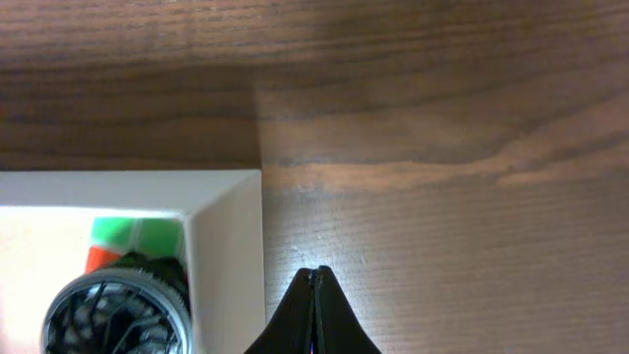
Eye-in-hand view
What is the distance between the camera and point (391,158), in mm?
183 millimetres.
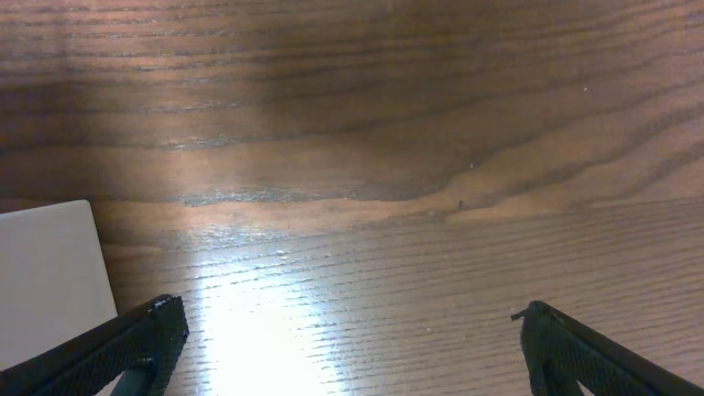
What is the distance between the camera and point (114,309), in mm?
168 millimetres.
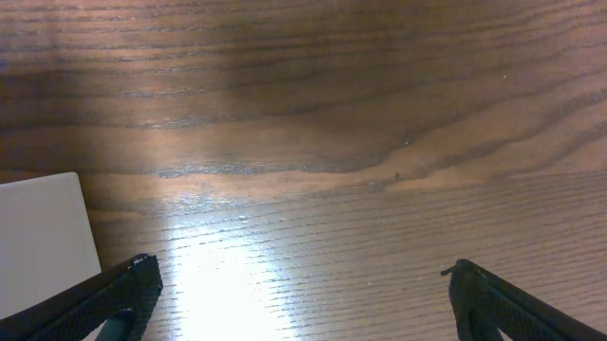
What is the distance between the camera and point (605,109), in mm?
188 millimetres.
